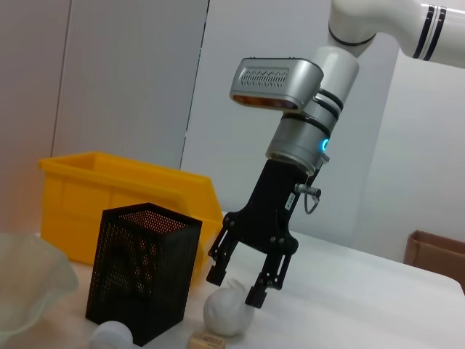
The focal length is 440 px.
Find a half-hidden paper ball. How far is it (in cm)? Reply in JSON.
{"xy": [224, 312], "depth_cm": 44.1}
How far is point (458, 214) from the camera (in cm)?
244.4
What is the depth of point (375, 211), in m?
2.452
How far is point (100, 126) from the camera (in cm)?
71.7
